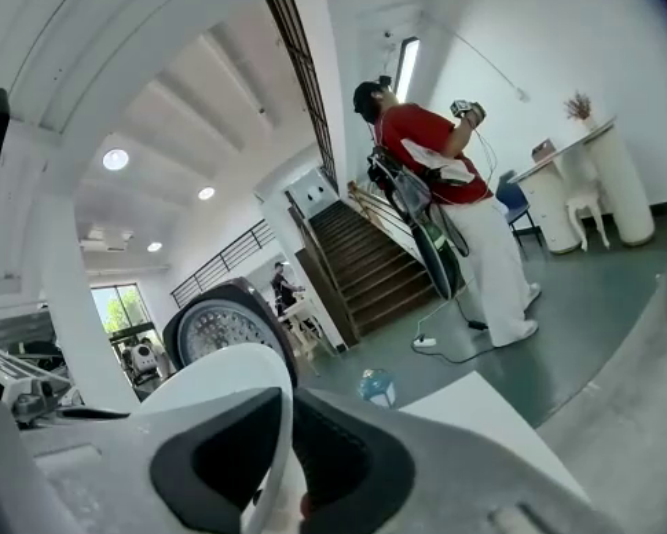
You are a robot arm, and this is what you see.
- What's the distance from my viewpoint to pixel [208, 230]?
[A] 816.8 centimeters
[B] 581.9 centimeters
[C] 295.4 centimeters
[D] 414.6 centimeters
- B
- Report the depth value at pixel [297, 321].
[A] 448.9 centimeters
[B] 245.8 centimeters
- B
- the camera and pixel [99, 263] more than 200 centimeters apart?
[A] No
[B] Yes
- B
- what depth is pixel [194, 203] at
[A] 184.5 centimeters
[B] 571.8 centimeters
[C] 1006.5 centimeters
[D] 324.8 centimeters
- B
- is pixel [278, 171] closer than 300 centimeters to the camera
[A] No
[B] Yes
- A
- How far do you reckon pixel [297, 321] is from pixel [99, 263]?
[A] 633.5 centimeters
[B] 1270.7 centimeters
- A
